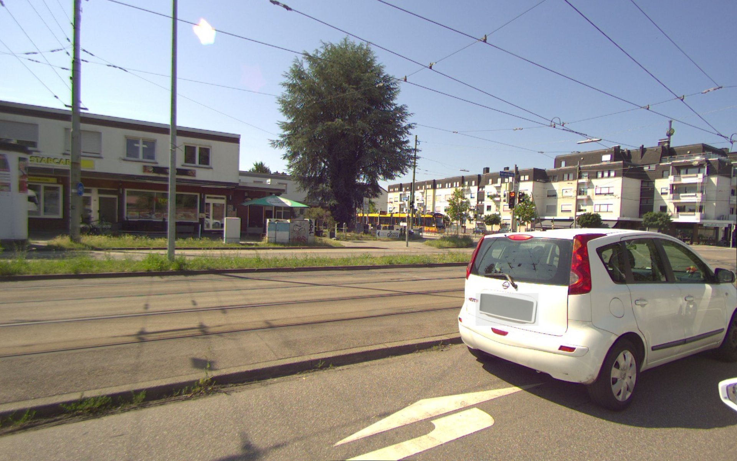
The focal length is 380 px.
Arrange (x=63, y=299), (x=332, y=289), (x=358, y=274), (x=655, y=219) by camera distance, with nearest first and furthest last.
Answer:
(x=63, y=299)
(x=332, y=289)
(x=358, y=274)
(x=655, y=219)

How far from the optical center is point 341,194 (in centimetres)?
3810

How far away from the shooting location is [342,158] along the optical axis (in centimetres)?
3753

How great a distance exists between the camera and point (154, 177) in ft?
78.7

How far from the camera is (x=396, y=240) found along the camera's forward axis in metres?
28.5

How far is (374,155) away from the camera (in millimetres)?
35790

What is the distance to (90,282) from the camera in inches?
312

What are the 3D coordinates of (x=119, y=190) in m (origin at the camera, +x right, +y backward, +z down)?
(-16.60, -24.86, -2.71)

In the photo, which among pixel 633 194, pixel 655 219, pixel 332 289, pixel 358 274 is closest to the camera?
pixel 332 289

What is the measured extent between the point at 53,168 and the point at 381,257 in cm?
2077

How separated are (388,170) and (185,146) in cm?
1831

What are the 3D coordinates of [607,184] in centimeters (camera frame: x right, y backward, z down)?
(3942, -6313, -787)

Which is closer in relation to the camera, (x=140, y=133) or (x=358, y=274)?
(x=358, y=274)

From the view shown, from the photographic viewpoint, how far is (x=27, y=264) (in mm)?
8507

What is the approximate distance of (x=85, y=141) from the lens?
22373 millimetres

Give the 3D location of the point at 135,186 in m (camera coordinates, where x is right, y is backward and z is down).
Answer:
(-15.78, -25.32, -3.04)

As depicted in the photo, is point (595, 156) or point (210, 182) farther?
point (595, 156)

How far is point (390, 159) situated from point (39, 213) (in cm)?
2581

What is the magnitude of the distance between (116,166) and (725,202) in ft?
262

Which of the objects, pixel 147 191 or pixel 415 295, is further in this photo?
pixel 147 191

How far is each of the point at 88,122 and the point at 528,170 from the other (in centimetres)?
6846

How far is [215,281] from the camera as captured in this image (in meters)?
8.68

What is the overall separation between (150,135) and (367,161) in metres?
18.0
